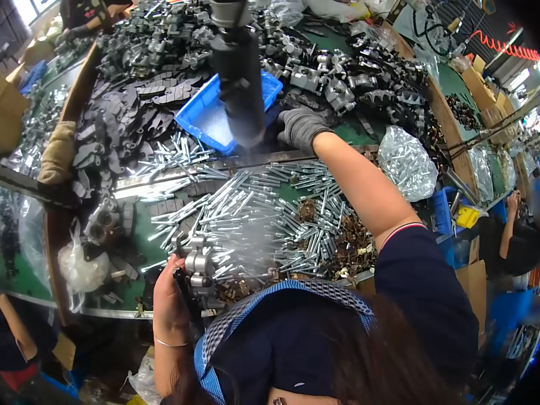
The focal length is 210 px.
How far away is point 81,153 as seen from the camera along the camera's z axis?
1.023ft

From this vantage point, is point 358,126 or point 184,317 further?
point 358,126

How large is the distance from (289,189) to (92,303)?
0.53 metres

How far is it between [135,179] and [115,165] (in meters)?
0.06

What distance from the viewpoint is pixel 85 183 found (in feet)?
1.07

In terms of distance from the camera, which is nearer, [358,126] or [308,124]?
[308,124]

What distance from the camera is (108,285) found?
12.39 inches

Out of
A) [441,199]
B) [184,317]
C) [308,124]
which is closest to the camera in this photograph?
[184,317]

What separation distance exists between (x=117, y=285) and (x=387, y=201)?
0.53 m

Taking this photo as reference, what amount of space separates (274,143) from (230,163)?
4.02 inches

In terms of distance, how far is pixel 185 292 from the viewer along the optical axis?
241 millimetres

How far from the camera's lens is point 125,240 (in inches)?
13.76

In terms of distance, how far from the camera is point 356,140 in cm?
46.5

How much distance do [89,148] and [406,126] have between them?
2.855 feet

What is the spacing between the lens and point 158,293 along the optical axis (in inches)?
9.49

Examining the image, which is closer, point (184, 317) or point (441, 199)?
point (184, 317)

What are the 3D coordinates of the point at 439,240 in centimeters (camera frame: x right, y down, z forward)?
(51.3, 11.3, 46.3)

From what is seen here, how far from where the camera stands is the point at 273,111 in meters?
0.44

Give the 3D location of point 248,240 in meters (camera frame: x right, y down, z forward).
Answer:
(-0.040, 0.072, 0.389)

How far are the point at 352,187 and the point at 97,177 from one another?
1.737 ft

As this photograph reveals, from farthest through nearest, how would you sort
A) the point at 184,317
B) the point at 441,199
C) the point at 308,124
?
the point at 441,199 → the point at 308,124 → the point at 184,317

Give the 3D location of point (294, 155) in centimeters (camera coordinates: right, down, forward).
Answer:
(5.3, -10.0, 43.5)

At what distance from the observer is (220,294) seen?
0.36m
